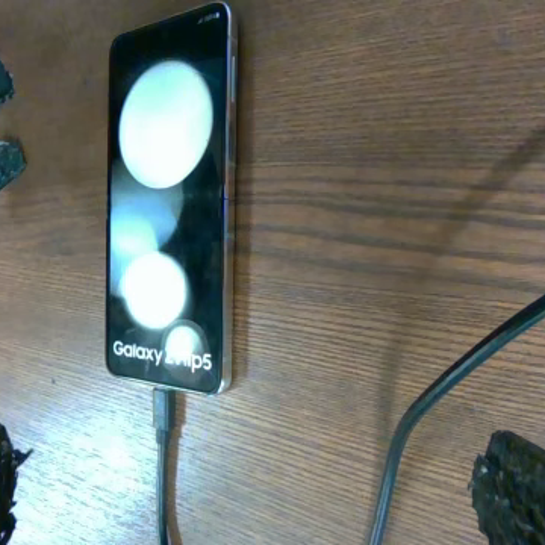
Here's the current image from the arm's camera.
the phone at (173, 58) left-right offset from the jaws = 3.5 centimeters to the left
the phone forward separation from the gripper tips along the tool axis = 16.3 centimeters
